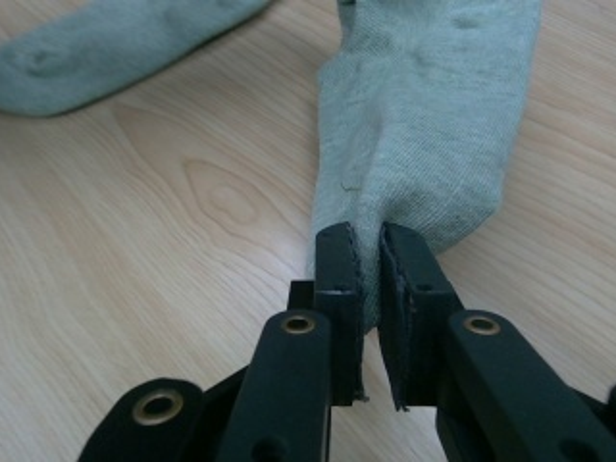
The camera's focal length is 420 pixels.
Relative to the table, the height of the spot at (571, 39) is 0.0 inches.
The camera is 5.4 inches above the table.
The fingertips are 1.5 inches off the table.
